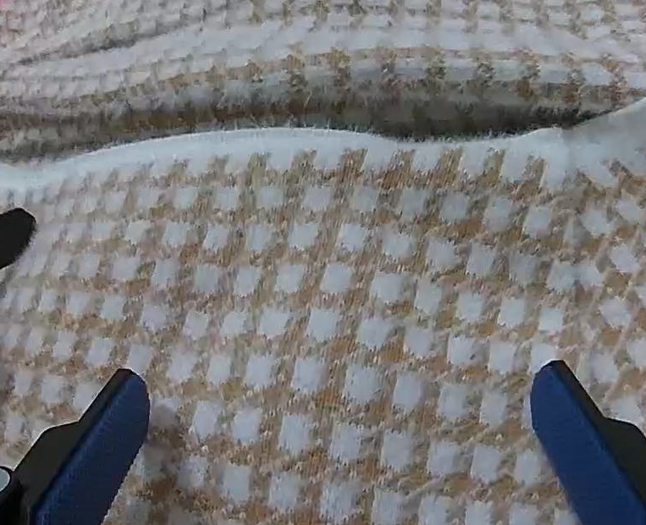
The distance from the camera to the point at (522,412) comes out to 0.119 meters.
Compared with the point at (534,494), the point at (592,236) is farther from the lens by 0.021 meters.
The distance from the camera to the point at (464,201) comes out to 0.135 meters.
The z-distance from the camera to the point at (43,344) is 0.146 meters.
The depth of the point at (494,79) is 0.137 meters.
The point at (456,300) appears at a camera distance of 0.129 meters.
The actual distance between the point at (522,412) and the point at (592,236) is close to 0.052 meters.
